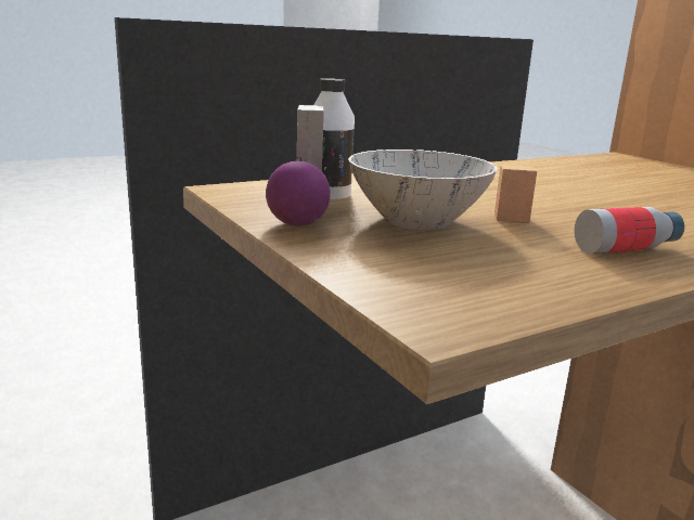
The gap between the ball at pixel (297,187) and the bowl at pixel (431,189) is 2.9 centimeters.
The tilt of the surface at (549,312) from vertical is 90°.
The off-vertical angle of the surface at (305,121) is 0°.
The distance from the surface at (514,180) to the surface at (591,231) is 11.8 centimeters.
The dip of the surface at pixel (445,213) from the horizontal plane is 50°.
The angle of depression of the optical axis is 20°.
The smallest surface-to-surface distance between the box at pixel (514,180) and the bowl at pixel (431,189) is 1.4 centimeters.
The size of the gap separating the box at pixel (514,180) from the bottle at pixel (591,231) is 8.0 centimeters.
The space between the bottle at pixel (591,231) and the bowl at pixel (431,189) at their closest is 9.1 centimeters.
